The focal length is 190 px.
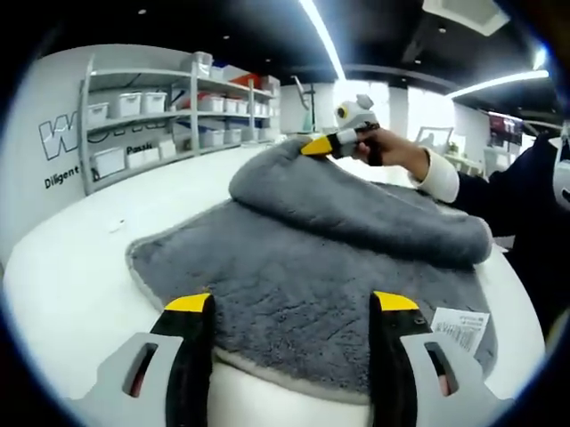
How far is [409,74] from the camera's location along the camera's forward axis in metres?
3.256

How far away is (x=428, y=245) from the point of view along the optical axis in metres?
0.148

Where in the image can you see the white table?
(80, 267)

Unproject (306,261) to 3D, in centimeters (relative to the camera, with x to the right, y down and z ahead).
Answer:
(1.6, 4.3, 16.0)

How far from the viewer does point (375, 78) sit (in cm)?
414.9

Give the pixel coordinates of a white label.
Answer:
[461, 326]

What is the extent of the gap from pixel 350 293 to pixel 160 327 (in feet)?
0.403

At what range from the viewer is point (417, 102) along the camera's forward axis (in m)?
3.980

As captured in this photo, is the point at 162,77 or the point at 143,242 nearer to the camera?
the point at 143,242

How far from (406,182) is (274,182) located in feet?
1.228

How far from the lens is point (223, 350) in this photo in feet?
0.270

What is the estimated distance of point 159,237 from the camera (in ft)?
0.565

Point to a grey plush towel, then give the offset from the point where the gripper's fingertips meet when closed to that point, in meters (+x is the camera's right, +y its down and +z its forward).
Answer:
(294, 267), offset (0.008, -0.005, 0.029)

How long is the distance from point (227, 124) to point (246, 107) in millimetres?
661

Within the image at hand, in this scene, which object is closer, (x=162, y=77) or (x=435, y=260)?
(x=435, y=260)

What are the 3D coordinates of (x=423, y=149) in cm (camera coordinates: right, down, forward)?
(27.7, -13.1, 29.9)

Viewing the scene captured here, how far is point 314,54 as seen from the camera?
3278 mm

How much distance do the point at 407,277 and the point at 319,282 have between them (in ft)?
0.258

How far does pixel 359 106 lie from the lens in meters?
0.295

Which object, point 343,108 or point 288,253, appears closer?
point 288,253
